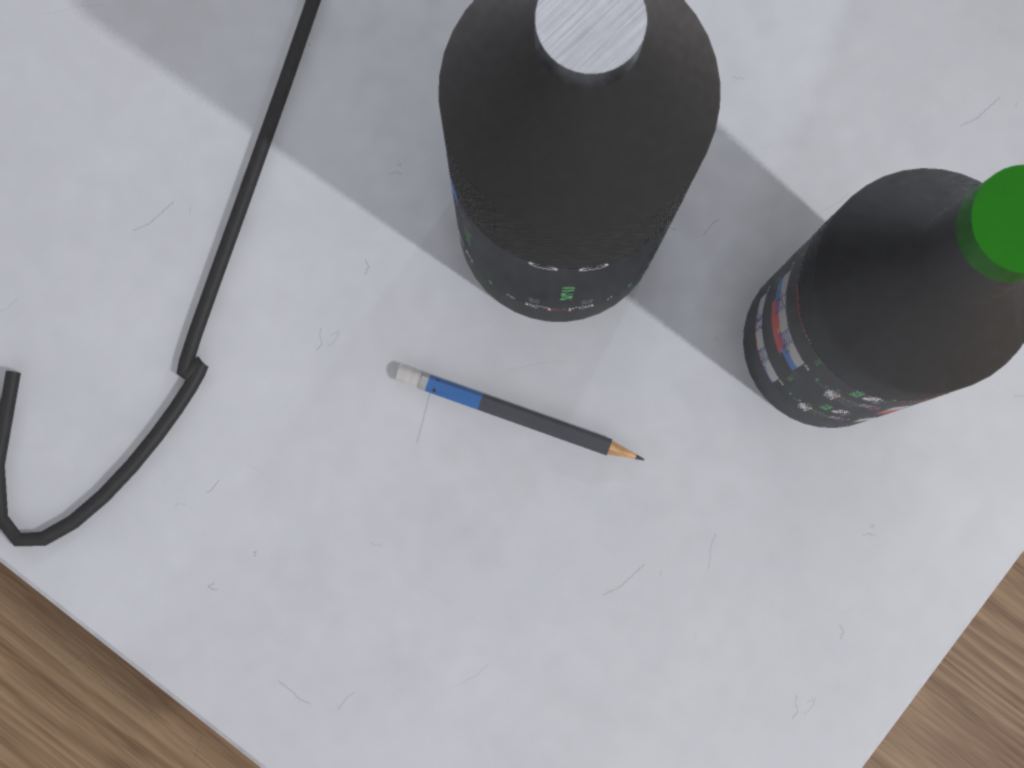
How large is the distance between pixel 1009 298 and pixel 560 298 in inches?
8.06

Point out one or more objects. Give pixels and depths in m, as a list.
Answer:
- pencil [511, 412]: 0.781 m

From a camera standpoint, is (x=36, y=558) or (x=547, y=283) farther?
(x=36, y=558)

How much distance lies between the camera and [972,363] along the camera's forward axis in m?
0.59

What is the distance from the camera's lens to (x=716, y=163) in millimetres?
798

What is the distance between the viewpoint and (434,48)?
80.2 centimetres

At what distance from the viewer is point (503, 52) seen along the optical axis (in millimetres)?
526

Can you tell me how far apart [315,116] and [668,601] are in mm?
263

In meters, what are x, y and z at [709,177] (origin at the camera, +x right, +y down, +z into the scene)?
(0.087, -0.091, 0.797)

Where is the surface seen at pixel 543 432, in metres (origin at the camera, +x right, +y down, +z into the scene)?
(0.014, 0.021, 0.783)

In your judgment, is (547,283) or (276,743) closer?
(547,283)

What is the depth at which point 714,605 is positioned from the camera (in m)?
0.78

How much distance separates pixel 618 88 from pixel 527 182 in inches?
2.00

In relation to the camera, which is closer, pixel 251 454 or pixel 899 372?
pixel 899 372

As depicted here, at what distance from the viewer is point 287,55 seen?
796 millimetres

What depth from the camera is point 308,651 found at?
0.78m

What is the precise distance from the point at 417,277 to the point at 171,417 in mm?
122

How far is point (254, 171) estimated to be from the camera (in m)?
0.79
